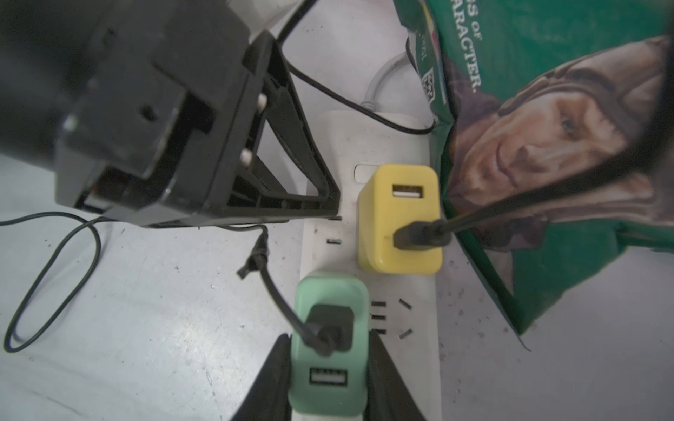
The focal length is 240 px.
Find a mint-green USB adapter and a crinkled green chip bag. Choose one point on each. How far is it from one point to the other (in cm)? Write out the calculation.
Mint-green USB adapter: at (329, 399), depth ≈ 7.2 cm
Crinkled green chip bag: at (583, 35), depth ≈ 8.8 cm
Gap in the image plane ≈ 14.9 cm
Depth gap = 8.8 - 7.2 = 1.6 cm
Straight-line distance = sqrt(gap in the image plane^2 + depth gap^2) = sqrt(14.9^2 + 1.6^2) = 15.0 cm
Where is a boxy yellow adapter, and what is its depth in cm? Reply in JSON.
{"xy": [380, 218], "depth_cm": 9.2}
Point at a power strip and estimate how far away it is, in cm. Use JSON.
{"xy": [329, 262], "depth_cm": 14.0}
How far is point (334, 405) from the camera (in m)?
0.072
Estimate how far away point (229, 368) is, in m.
0.145
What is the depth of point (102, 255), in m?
0.157
